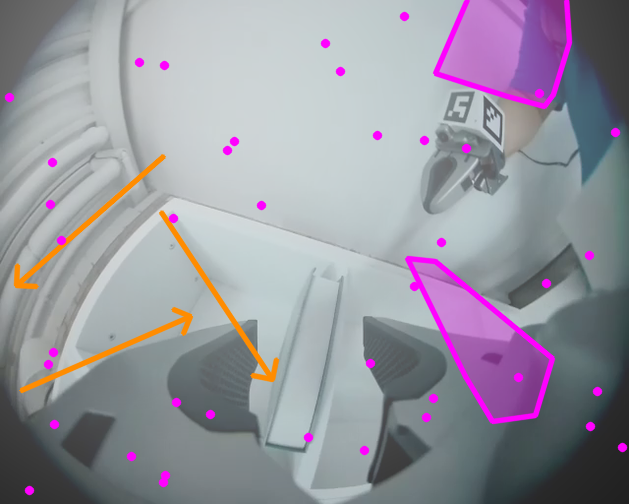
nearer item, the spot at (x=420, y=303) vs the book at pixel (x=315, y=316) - The book at pixel (x=315, y=316).
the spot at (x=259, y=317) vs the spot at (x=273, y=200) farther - The spot at (x=273, y=200).
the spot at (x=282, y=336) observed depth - 31.9cm.
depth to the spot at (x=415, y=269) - 65.7cm.
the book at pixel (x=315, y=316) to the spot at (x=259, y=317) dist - 27.1cm.
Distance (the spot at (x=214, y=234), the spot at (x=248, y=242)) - 6.6cm.
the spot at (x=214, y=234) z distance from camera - 21.7cm.
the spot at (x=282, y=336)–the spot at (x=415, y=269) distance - 68.2cm.
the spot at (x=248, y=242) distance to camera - 21.2cm.
